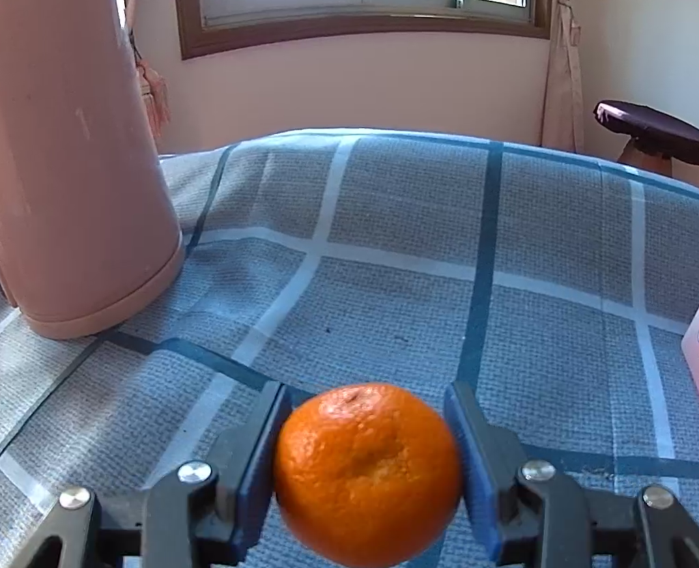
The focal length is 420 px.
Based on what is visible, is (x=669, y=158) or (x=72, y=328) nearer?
(x=72, y=328)

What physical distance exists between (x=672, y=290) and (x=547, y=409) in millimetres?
138

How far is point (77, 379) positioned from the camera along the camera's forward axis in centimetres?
19.1

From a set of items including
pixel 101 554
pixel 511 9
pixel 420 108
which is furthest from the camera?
pixel 511 9

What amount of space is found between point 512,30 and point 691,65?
106.7 centimetres

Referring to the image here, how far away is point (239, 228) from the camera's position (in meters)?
0.285

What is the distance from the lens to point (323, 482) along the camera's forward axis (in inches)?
3.17

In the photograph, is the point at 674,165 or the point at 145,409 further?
the point at 674,165

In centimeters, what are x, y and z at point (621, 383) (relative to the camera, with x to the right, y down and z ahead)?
(14.0, 5.1, 17.8)

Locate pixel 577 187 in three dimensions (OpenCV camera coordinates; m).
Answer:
(0.151, -0.065, 0.243)

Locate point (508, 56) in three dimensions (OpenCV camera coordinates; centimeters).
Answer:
(71.6, -104.7, 160.9)

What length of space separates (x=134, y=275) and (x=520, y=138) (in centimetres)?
213.3

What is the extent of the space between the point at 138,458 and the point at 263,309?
4.19 inches

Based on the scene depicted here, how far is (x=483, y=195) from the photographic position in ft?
0.843

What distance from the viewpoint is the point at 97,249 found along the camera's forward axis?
0.212 meters

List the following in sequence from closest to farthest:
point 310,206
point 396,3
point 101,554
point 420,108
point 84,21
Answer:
1. point 101,554
2. point 84,21
3. point 310,206
4. point 396,3
5. point 420,108

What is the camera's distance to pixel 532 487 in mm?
70

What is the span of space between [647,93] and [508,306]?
2.393 m

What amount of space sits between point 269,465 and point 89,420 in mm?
135

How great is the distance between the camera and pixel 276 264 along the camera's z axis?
25.7 centimetres

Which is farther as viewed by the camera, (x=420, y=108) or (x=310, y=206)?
(x=420, y=108)

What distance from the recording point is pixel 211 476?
76mm

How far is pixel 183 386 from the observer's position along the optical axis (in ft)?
0.588
